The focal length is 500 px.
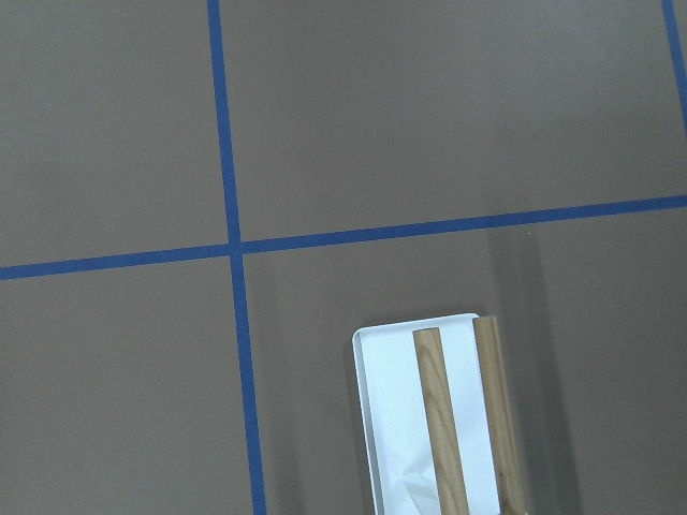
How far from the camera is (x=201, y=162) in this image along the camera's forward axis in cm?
41.1

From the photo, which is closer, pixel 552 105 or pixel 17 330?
pixel 17 330

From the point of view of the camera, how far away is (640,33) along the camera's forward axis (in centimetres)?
44.0

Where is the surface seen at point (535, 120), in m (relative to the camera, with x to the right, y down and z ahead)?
(0.163, -0.120, 0.427)

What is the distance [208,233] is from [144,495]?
208 millimetres

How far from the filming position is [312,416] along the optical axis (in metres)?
0.39

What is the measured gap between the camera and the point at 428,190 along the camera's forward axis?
1.367ft

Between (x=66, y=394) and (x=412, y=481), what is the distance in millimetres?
278

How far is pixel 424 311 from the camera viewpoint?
407mm

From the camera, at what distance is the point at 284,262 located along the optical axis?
406 mm

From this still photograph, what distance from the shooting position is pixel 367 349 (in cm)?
39.9

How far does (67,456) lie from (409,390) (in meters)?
0.27

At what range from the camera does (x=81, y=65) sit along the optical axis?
41.4 centimetres

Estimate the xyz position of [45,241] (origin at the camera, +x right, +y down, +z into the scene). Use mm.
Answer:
(-238, -15, 398)

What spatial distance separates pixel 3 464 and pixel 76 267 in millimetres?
159

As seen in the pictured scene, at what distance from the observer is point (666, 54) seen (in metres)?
0.44

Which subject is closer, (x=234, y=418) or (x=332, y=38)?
(x=234, y=418)

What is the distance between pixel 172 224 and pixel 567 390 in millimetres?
347

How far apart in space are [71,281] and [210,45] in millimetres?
225

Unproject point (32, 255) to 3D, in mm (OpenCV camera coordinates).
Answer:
(-248, -4, 397)

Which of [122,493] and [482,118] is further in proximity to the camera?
[482,118]
